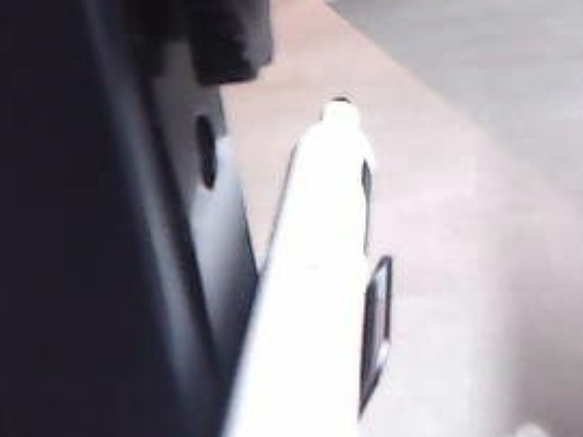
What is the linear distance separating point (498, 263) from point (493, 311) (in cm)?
12.4

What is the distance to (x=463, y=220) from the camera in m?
1.749

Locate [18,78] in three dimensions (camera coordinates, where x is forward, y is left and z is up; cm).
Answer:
(9.9, 2.6, 1.4)

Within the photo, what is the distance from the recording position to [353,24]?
2606 mm

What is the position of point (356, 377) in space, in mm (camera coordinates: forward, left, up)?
(112, -7, -18)

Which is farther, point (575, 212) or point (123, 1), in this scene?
point (575, 212)

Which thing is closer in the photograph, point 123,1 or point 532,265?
point 123,1

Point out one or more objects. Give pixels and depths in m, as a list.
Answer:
- slim white marker pen (297, 339): 0.113 m

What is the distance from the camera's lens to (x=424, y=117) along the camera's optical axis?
2.101 meters

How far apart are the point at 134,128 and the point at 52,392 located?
0.042 meters

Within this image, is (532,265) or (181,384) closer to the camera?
(181,384)

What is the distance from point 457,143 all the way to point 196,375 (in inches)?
75.04

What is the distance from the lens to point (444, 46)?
2.398 metres

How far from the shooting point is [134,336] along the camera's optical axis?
0.374 feet

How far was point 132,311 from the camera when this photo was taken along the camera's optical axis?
0.112 metres

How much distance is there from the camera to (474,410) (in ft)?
4.478

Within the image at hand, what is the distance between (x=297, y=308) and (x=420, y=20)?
8.354 feet

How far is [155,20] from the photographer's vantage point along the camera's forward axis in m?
0.098
